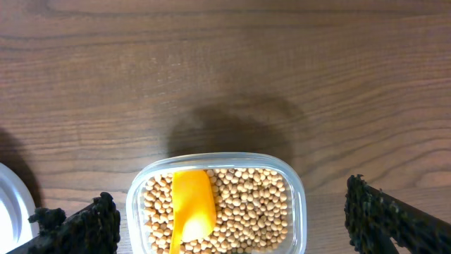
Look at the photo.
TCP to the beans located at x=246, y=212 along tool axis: 10 centimeters
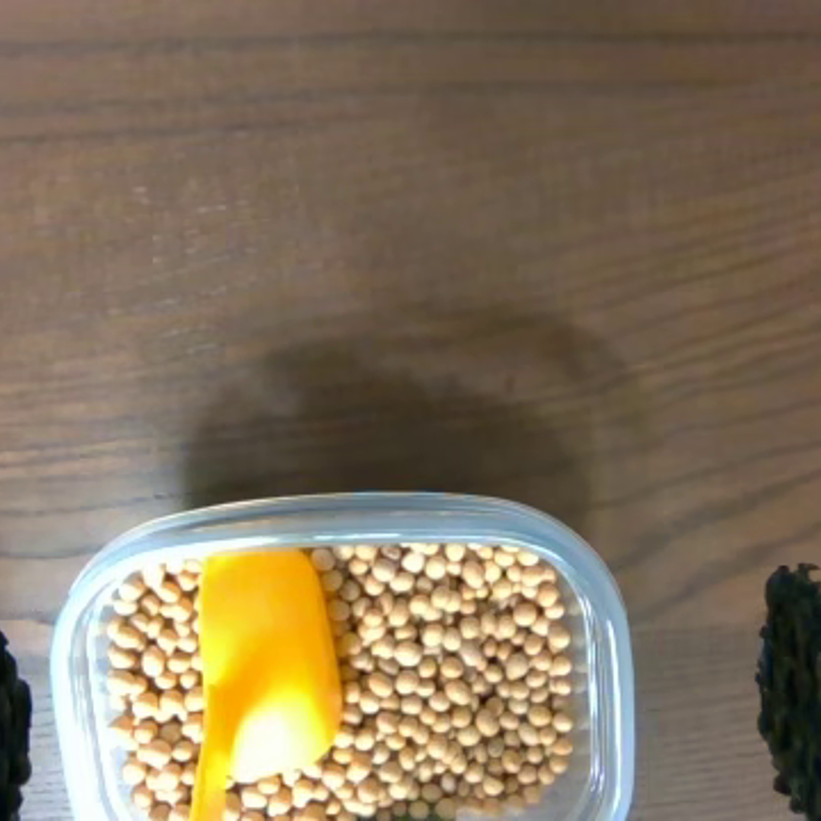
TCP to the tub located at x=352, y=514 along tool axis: 10 centimeters
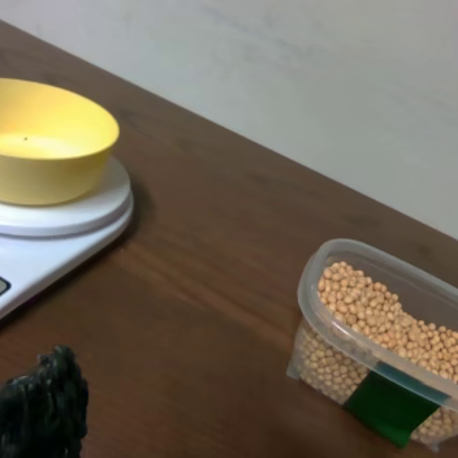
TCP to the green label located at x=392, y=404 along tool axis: 12 centimeters
